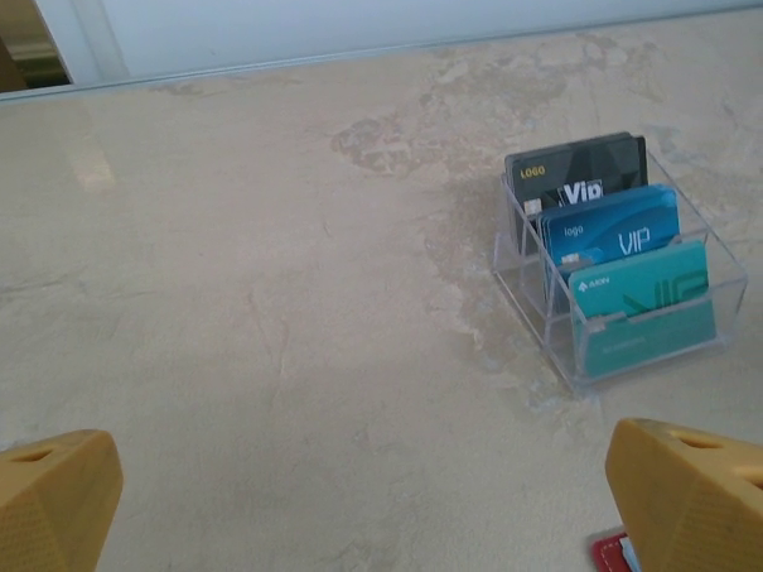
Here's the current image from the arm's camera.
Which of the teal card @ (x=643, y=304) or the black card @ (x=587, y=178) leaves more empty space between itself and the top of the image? The teal card.
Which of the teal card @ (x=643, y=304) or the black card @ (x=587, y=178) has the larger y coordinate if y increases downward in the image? The teal card.
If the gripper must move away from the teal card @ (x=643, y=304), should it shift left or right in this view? Left.
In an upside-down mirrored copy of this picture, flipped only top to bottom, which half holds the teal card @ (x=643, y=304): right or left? Right.
